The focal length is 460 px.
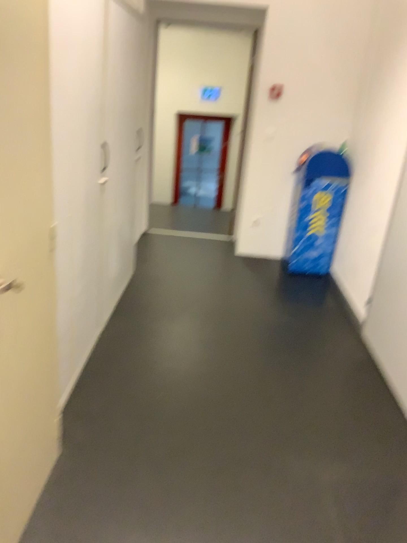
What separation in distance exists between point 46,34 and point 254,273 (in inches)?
117

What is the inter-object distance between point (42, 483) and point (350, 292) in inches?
101

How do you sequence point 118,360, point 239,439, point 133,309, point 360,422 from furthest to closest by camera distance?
point 133,309 → point 118,360 → point 360,422 → point 239,439

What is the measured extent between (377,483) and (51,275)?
1572 millimetres

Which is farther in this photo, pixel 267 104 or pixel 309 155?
pixel 267 104

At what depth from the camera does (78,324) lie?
7.41 feet

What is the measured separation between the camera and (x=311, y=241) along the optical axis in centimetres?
395

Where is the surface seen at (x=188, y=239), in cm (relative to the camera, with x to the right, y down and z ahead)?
(-15, -27, 476)

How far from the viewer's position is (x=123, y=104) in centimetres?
290

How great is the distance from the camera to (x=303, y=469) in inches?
76.6

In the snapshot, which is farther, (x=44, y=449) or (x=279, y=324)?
(x=279, y=324)

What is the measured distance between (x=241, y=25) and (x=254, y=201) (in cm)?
157

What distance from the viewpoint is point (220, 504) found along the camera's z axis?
1716mm

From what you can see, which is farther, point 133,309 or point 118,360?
point 133,309

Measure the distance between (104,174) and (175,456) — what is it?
149 cm

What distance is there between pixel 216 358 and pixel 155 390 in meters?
0.47

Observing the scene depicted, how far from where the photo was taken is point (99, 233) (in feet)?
8.32

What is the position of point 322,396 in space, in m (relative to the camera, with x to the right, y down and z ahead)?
(0.64, 0.70, 2.43)

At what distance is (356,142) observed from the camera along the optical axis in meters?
3.82

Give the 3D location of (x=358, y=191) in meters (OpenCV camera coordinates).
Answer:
(1.22, -0.59, 3.57)

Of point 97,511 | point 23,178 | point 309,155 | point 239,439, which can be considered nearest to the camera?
point 23,178

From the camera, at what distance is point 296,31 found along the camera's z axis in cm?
377

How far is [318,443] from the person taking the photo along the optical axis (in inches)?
82.5
